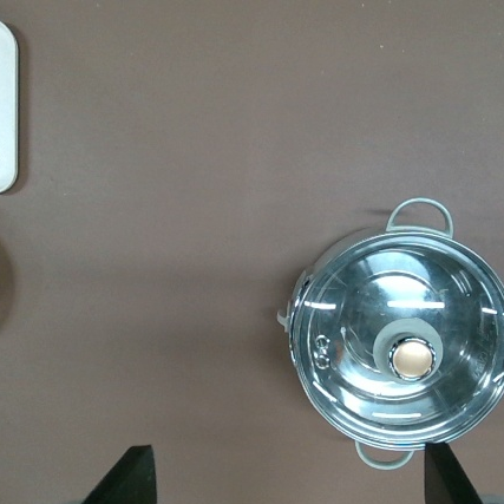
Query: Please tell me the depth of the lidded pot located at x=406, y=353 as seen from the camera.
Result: 436mm.
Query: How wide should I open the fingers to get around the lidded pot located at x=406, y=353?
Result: 239mm.
